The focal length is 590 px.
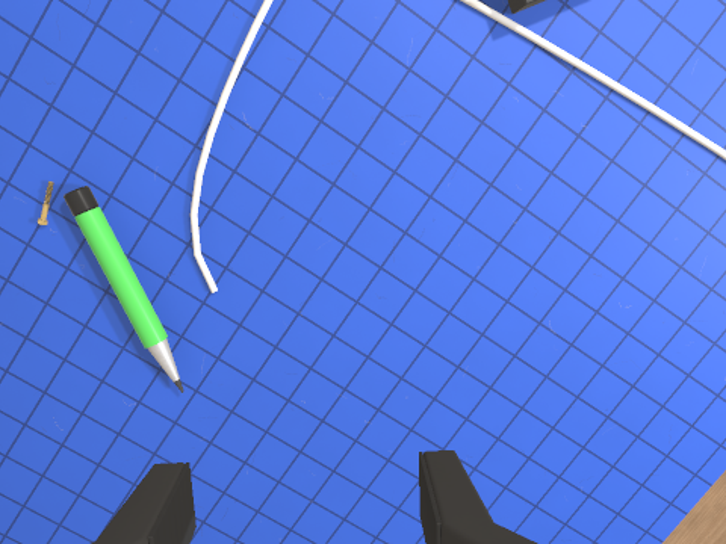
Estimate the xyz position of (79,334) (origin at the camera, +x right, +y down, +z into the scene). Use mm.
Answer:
(-166, 37, 345)

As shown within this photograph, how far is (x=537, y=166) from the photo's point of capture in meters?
0.339

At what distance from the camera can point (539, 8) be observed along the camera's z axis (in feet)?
1.051

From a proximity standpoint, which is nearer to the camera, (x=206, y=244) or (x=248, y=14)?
(x=248, y=14)

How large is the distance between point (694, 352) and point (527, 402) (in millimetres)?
107

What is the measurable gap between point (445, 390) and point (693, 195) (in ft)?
0.605

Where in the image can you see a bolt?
(46, 204)

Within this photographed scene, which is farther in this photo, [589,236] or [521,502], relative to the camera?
[521,502]

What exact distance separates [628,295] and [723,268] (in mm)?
59

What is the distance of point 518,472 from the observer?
38.1 cm

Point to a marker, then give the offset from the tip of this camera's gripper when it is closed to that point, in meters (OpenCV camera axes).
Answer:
(121,277), offset (-0.122, -0.038, 0.212)

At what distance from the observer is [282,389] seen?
359 mm

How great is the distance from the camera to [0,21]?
12.04 inches

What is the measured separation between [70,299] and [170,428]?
0.097m

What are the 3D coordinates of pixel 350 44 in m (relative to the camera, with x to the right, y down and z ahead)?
(-0.007, -0.122, 0.319)

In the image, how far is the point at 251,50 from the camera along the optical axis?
31.6 cm

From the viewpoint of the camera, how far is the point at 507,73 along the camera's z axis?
12.87 inches

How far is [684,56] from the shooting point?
1.085 ft
